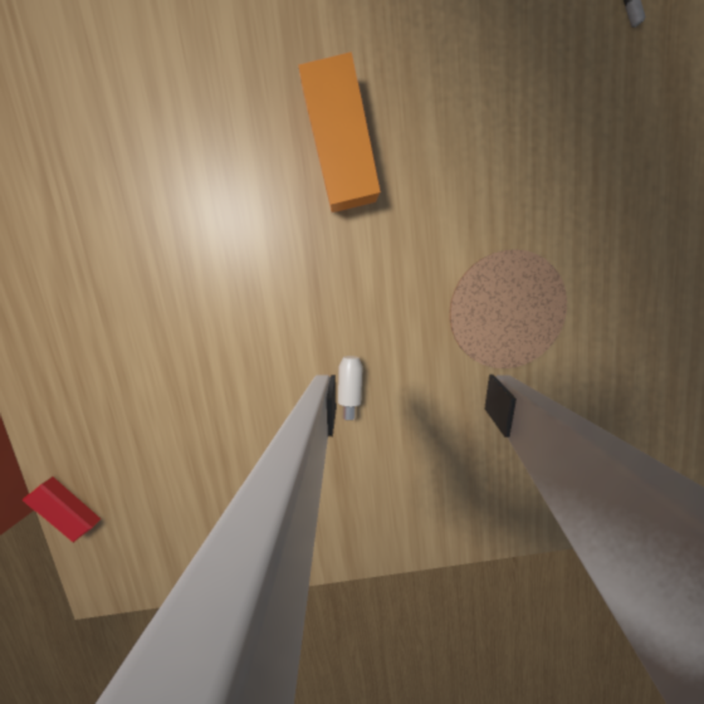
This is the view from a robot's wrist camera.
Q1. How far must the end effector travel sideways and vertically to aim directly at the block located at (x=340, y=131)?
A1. left: 0.033 metres, then up: 0.118 metres

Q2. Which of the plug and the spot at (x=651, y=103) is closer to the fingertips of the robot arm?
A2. the plug

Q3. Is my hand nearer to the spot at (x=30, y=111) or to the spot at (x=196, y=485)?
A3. the spot at (x=196, y=485)

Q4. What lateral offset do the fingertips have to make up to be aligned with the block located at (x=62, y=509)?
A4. left: 0.252 metres

